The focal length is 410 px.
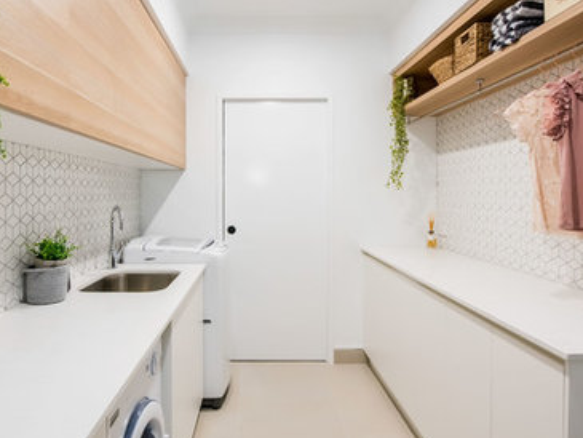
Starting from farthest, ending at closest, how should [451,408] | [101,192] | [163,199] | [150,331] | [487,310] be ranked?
[163,199], [101,192], [451,408], [487,310], [150,331]

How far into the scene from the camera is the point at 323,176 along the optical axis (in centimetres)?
319

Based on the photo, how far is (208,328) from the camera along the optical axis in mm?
2394

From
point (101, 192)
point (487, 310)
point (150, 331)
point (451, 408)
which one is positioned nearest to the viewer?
point (150, 331)

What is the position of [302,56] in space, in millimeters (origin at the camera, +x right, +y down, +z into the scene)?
(72, -1258, 3095)

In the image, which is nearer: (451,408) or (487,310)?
(487,310)

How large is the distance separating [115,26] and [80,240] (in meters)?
1.11

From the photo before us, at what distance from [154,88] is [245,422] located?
6.18 ft

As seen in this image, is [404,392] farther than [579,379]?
Yes

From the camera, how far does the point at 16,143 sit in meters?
1.41

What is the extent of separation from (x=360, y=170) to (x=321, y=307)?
1091mm

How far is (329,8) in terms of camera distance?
2.89m

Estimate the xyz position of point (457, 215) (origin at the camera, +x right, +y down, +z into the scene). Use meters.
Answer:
(1.10, -0.04, 2.92)

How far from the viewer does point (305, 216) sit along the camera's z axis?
10.5 ft

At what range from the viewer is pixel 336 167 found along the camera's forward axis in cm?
316

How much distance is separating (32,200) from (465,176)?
2506mm

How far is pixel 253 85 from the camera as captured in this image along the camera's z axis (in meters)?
3.06

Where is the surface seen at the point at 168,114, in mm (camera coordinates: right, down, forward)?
(-761, -646, 2402)

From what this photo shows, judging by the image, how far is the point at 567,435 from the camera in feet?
3.85

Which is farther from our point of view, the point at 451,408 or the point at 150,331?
the point at 451,408

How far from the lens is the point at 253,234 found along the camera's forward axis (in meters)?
3.17

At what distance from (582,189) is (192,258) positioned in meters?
1.83

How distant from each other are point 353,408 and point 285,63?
7.90 feet
